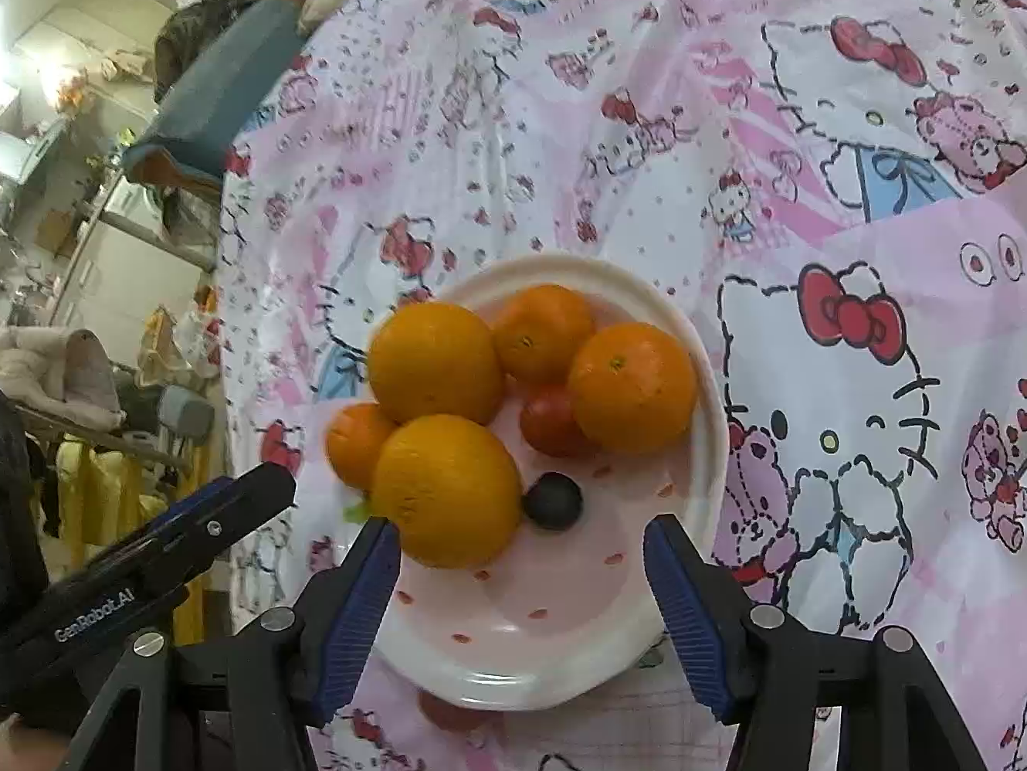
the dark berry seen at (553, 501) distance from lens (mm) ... 181
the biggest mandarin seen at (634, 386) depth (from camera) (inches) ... 5.5
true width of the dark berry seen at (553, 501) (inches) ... 0.9
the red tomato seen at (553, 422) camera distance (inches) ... 7.1
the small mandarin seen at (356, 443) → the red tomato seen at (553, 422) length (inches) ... 3.7
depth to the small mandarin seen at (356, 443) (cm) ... 21.2
